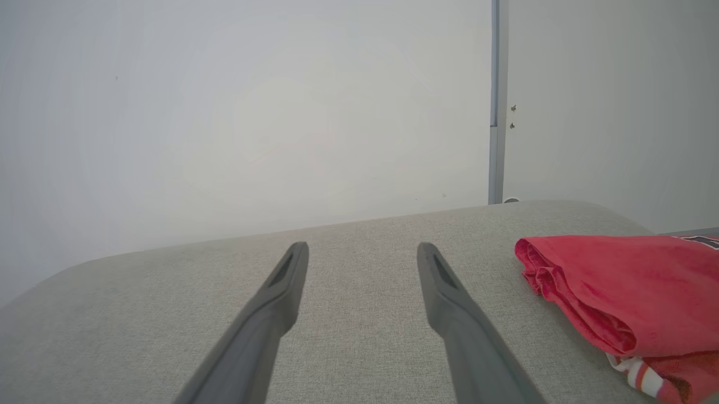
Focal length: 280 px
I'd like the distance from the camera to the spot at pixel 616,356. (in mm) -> I'd say 181 mm.
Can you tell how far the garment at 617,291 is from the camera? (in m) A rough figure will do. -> Approximately 0.20 m.
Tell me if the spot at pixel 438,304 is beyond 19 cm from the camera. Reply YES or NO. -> NO
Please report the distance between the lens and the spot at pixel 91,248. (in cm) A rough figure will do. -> Somewhere near 72 cm.
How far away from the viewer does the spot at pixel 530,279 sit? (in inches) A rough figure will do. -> I'd estimate 10 in.
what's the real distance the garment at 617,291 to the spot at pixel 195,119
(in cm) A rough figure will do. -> My estimate is 72 cm.
